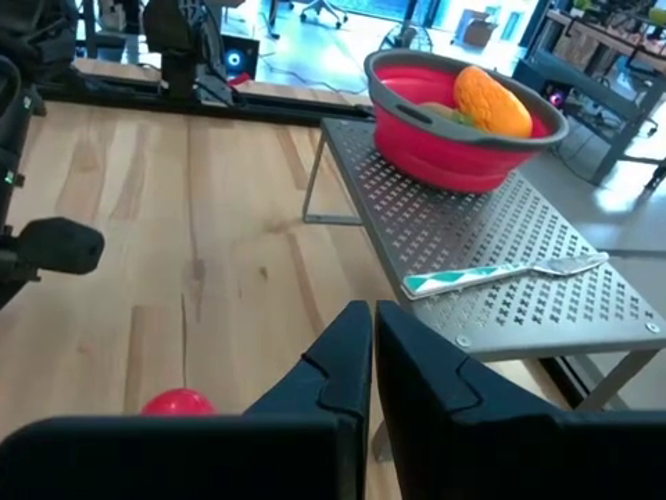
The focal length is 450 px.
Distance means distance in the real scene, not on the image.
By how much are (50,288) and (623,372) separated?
1.659 feet

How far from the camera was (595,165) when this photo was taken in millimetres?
3403

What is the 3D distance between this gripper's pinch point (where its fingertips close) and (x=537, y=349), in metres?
0.230

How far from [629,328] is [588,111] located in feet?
12.242

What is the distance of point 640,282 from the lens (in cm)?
234.4

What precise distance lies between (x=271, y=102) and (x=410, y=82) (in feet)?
1.235

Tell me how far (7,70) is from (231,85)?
0.486 m

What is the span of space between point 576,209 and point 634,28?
1.524m

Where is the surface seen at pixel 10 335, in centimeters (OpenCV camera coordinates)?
(-26.0, 6.9, 36.4)

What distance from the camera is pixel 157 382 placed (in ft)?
1.190

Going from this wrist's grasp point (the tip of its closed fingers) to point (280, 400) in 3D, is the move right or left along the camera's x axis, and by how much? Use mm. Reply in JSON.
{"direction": "left", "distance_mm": 19}

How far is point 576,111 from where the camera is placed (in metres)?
3.446

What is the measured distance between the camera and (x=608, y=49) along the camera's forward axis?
10.668 feet

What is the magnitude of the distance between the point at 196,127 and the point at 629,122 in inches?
135.77

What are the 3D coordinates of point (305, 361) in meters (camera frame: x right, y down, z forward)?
(-0.004, 0.018, 0.074)

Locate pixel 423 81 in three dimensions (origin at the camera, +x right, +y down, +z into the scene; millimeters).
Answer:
(102, -188, 501)

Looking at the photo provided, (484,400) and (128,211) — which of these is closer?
(484,400)

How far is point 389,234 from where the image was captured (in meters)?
0.356

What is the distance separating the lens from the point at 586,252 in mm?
404

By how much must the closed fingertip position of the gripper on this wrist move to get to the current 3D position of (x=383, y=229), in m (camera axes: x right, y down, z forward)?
(0.028, -0.034, 0.250)

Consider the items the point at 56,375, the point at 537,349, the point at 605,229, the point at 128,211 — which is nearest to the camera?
the point at 537,349

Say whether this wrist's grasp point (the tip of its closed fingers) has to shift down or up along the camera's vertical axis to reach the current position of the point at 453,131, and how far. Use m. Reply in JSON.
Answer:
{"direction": "up", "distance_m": 0.109}

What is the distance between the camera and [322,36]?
171.03 inches

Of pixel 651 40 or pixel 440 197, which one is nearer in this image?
pixel 440 197

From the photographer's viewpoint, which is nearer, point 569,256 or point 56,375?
point 56,375

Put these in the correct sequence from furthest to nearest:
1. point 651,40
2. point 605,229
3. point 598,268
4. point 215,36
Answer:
1. point 651,40
2. point 605,229
3. point 215,36
4. point 598,268

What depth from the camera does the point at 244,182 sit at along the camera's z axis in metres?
0.614
